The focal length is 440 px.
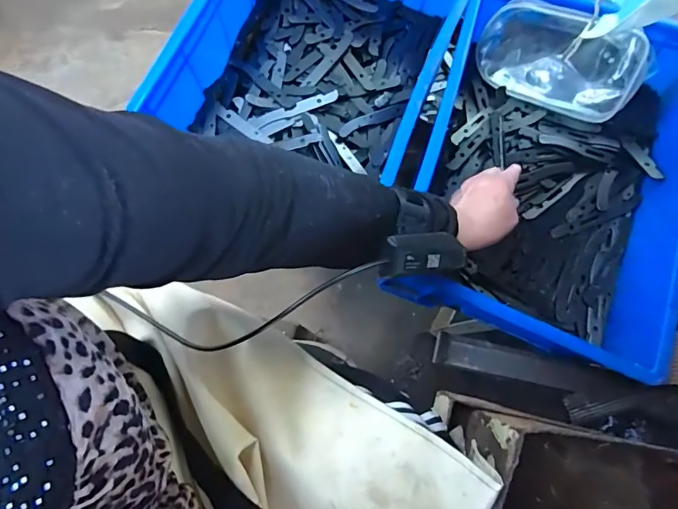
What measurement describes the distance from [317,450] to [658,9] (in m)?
0.407

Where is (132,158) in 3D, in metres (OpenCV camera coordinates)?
(-0.089, -0.041, 0.195)

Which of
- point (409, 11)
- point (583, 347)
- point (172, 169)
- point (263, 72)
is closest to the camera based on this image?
point (172, 169)

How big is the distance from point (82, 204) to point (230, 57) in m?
0.519

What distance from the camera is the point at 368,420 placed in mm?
376

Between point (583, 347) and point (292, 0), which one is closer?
point (583, 347)

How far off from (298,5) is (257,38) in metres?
0.084

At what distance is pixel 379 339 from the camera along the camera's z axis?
1.205 m

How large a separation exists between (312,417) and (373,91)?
43.4 centimetres

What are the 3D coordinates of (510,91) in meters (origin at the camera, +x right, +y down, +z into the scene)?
(0.229, -0.216, 0.583)

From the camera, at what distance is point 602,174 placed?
562 millimetres

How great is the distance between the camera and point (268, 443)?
0.343 m

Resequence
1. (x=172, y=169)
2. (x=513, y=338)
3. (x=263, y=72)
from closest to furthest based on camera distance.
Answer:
(x=172, y=169) → (x=513, y=338) → (x=263, y=72)

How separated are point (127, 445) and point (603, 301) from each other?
0.532 meters

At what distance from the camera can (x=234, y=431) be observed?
32.4 centimetres

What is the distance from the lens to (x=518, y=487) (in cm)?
49.6

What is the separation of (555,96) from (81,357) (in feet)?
1.934

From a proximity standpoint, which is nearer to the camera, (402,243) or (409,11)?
(402,243)

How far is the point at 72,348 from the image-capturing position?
0.225m

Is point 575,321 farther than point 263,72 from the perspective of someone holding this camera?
No

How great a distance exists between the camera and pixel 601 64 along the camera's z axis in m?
0.531

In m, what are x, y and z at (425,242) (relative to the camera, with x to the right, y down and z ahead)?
(0.069, -0.010, 0.349)

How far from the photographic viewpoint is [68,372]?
0.210m
